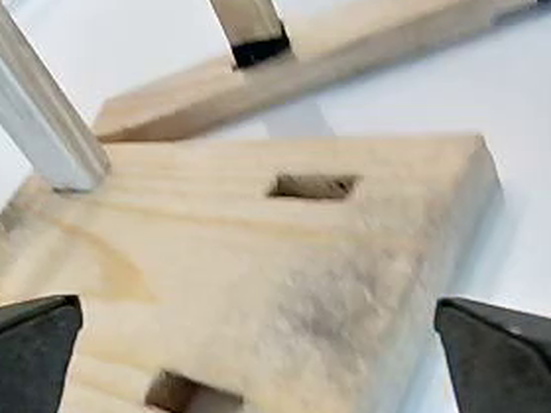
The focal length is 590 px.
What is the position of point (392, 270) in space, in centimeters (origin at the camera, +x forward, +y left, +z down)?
(17.2, -3.4, 1.9)

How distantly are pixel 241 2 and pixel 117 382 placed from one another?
183 mm

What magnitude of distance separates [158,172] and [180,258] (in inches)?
2.47

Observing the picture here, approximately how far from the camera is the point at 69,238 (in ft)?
0.868

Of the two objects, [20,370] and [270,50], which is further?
[270,50]

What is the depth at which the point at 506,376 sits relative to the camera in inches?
2.94

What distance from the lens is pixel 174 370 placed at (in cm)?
18.2

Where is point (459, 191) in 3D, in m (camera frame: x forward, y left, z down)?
(0.186, -0.056, -0.004)

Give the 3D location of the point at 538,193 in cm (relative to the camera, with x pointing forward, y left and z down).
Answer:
(19.8, -8.5, -0.4)

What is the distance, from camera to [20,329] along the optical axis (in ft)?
0.256

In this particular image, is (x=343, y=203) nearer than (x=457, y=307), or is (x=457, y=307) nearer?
(x=457, y=307)

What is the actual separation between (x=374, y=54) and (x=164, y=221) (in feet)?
0.407

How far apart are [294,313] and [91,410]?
2.92 inches

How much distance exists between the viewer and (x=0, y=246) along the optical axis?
0.286 metres

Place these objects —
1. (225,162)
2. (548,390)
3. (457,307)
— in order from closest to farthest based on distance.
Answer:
1. (548,390)
2. (457,307)
3. (225,162)

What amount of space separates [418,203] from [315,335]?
2.06 inches

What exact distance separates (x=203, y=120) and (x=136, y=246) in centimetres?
10.1

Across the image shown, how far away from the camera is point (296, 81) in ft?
0.973

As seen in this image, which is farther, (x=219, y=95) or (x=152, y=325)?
(x=219, y=95)

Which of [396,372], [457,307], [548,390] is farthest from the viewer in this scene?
[396,372]

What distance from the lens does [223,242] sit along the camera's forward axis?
0.214 meters

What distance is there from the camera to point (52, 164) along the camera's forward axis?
28.3 cm

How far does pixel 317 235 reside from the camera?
195 mm
